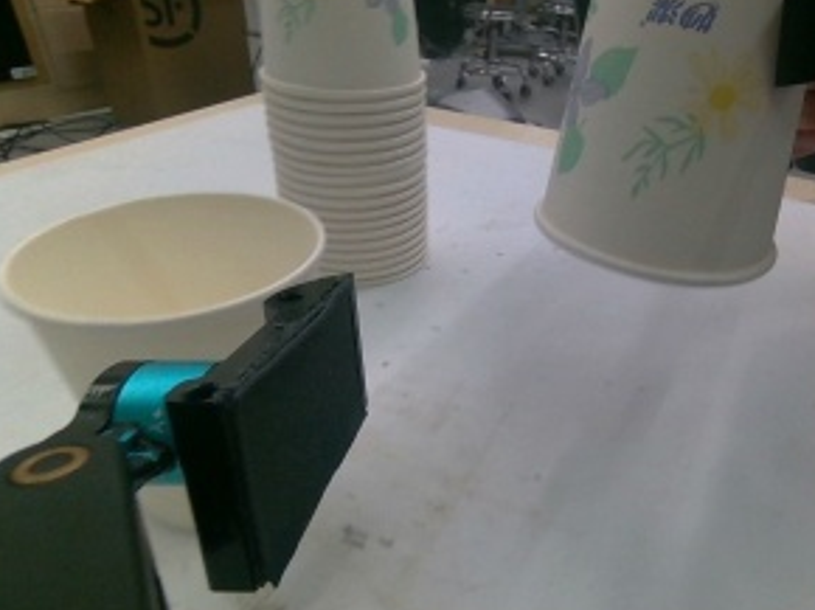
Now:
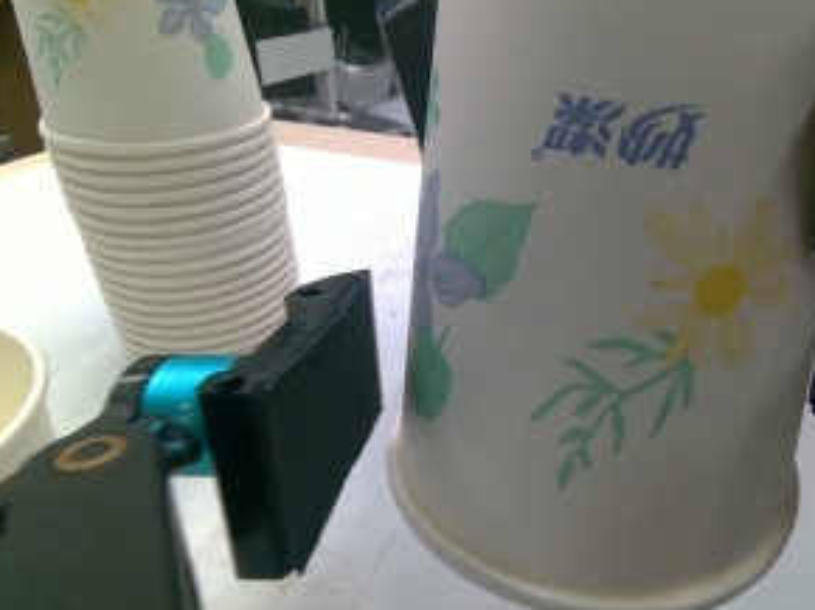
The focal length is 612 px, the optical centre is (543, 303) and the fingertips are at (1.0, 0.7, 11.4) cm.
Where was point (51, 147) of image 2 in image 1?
[269, 92]
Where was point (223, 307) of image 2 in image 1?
[377, 229]
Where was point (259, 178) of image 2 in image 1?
[412, 128]
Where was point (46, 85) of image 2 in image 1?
[276, 43]
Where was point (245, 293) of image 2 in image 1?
[394, 219]
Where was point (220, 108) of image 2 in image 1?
[396, 67]
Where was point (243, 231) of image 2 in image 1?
[397, 169]
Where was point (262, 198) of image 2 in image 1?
[412, 144]
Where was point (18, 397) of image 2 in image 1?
[303, 254]
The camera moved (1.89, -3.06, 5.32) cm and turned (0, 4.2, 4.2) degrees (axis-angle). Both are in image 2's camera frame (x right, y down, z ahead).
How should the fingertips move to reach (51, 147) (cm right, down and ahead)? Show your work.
Same point in image 1: (269, 92)
Lens distortion: small
With the camera's turn undone = (269, 92) rotated by (0, -4.2, -4.2) degrees = (198, 107)
Parallax in x = 198 - 51 = 147 px
Pixels from centre = 198 - 543 = -345 px
Depth = (focal length × move right - pixels from centre × move ahead) / parallax = (612 × 1.89 - (-345) × 5.32) / 147 = (1156.68 - (-1835.4)) / 147 = 2992.08 / 147 = 20.4 cm
Right of the camera ≈ -16.6 cm
Down from the camera ≈ -5.3 cm
Offset = (right, down, depth) - fingertips = (-16.6, -5.3, 20.4) - (1.0, 0.7, 11.4) = (-17.6, -6.0, 9.0) cm
Is that point where the fingertips would close? no
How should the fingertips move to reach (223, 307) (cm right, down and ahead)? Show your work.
Same point in image 1: (377, 229)
Lens distortion: small
With the camera's turn undone = (377, 229) rotated by (0, -4.2, -4.2) degrees = (323, 242)
Parallax in x = 323 - 223 = 100 px
Pixels from centre = 323 - 543 = -220 px
Depth = (focal length × move right - pixels from centre × move ahead) / parallax = (612 × 1.89 - (-220) × 5.32) / 100 = (1156.68 - (-1170.4)) / 100 = 2327.08 / 100 = 23.3 cm
Right of the camera = (x - centre x) × depth / focal length = (223 - 543) × 23.3 / 612 = -12.2 cm
Down from the camera = (y - centre y) × depth / focal length = (307 - 303) × 23.3 / 612 = 0.2 cm
Offset = (right, down, depth) - fingertips = (-12.2, 0.2, 23.3) - (1.0, 0.7, 11.4) = (-13.2, -0.5, 11.9) cm
Is that point where the fingertips would close? no
